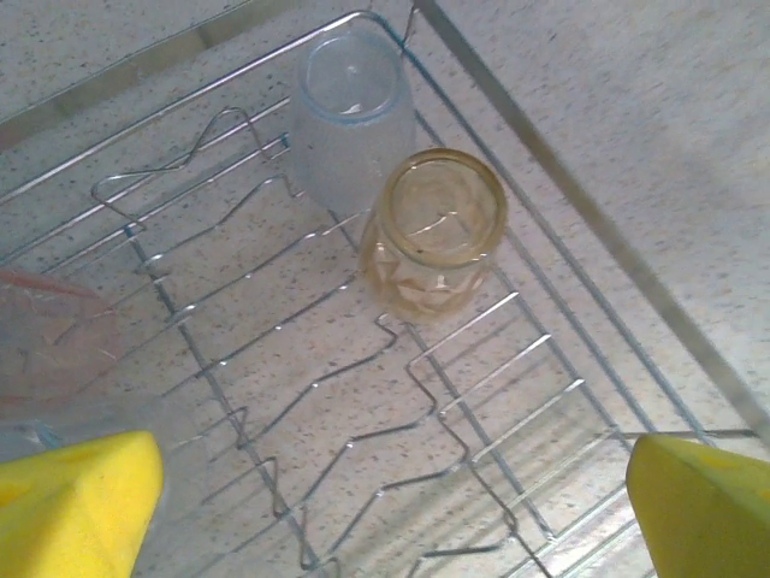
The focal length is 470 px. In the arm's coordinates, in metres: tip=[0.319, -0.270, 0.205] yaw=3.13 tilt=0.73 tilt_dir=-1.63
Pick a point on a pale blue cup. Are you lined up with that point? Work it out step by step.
Pale blue cup: at (349, 121)
Spot straight below the gripper: (379, 429)
Gap right in the image: about -0.017 m
Gap up in the image: about 0.133 m
Image right, in the arm's axes = (cos(yaw), sin(yaw)) = (cos(3.13), sin(3.13)) = (-1.000, 0.012)
Image up, in the arm's axes = (-sin(yaw), cos(yaw)) = (-0.012, -1.000)
Move = gap right * image right + gap up * image up = -0.017 * (-1.000, 0.012) + 0.133 * (-0.012, -1.000) = (0.015, -0.133) m
Target = tip + move = (0.319, -0.270) + (0.015, -0.133) = (0.334, -0.403) m
Distance to move = sqrt(0.015^2 + (-0.133)^2) = 0.134 m
Lined up (within 0.02 m)? 0.134 >= 0.02, so no
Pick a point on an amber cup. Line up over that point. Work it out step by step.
Amber cup: at (433, 229)
Spot straight below the gripper: (379, 429)
Gap right in the image: about 0.021 m
Gap up in the image: about 0.085 m
Image right, in the arm's axes = (cos(yaw), sin(yaw)) = (cos(3.13), sin(3.13)) = (-1.000, 0.012)
Image up, in the arm's axes = (-sin(yaw), cos(yaw)) = (-0.012, -1.000)
Move = gap right * image right + gap up * image up = 0.021 * (-1.000, 0.012) + 0.085 * (-0.012, -1.000) = (-0.022, -0.085) m
Target = tip + move = (0.319, -0.270) + (-0.022, -0.085) = (0.297, -0.355) m
Distance to move = sqrt((-0.022)^2 + (-0.085)^2) = 0.088 m
Lined up to begin with (within 0.02 m)? 0.088 >= 0.02, so no
